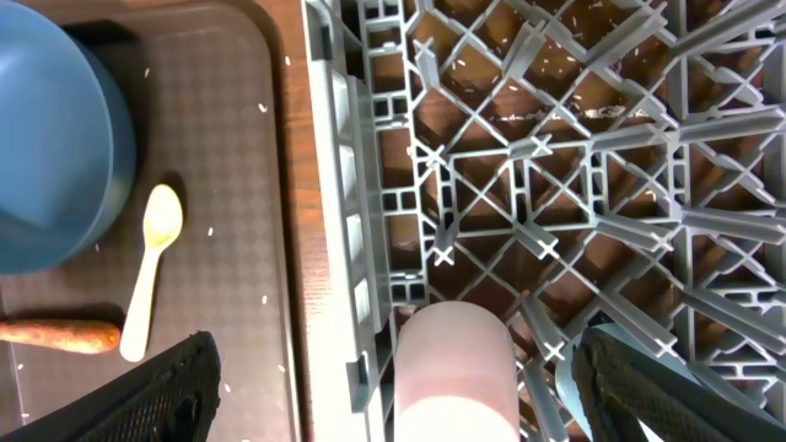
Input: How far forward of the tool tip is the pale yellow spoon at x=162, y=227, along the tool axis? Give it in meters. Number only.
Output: 0.215
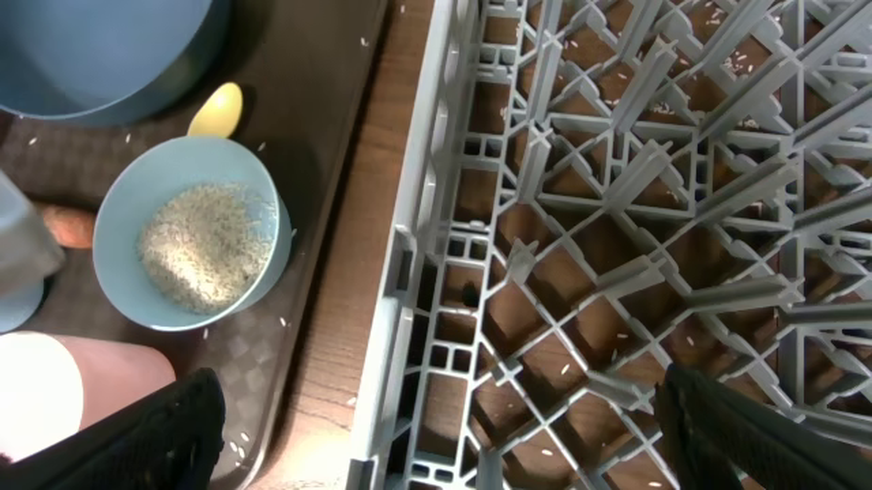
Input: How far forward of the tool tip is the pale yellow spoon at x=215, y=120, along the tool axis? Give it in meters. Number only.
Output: 0.251
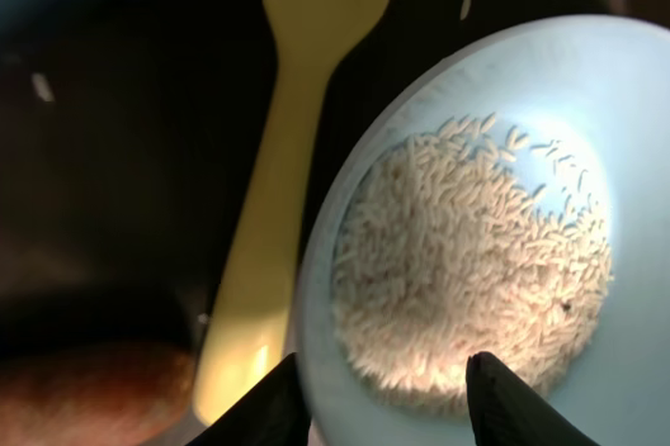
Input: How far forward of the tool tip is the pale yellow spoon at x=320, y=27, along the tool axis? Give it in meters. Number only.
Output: 0.039
